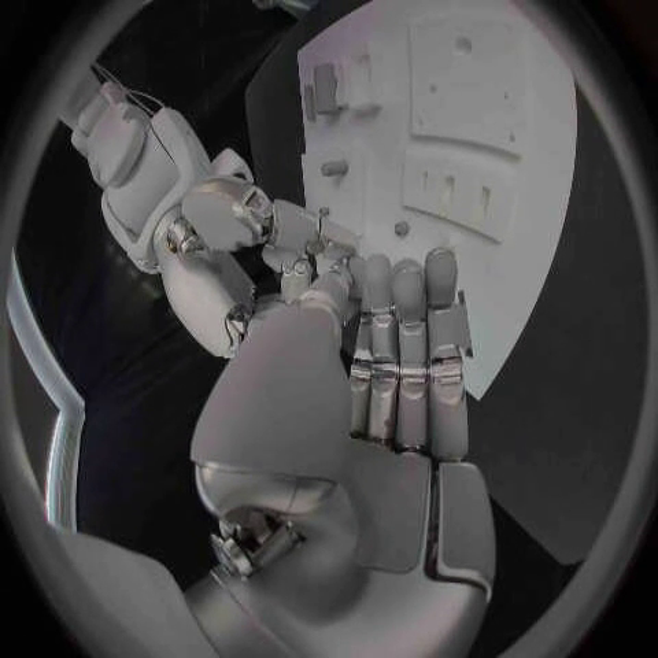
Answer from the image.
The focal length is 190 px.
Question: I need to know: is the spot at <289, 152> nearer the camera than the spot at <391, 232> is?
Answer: no

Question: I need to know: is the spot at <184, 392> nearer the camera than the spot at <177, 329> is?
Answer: yes

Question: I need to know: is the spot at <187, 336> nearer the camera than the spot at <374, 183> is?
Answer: no

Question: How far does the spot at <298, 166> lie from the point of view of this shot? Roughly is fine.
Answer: 31 centimetres

